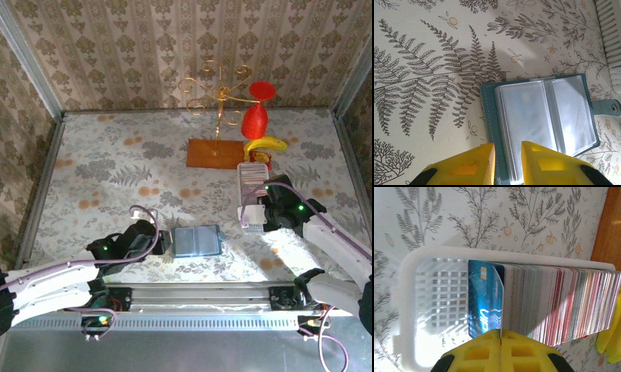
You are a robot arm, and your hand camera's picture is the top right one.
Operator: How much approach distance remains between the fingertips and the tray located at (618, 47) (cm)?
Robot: Close to 18.7 cm.
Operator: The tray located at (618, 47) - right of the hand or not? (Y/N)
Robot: Y
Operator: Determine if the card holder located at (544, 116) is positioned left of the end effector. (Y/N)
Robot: N
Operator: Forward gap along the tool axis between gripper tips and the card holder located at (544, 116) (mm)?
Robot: 75 mm from the fingertips.
